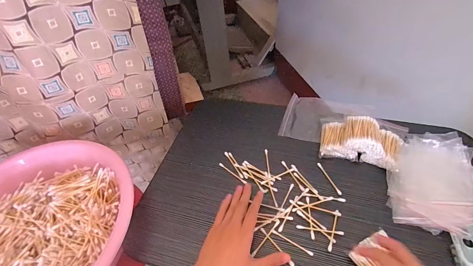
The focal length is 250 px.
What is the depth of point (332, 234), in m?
0.374
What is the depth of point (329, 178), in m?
0.443
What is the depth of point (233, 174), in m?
0.473
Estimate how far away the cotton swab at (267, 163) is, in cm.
47.6
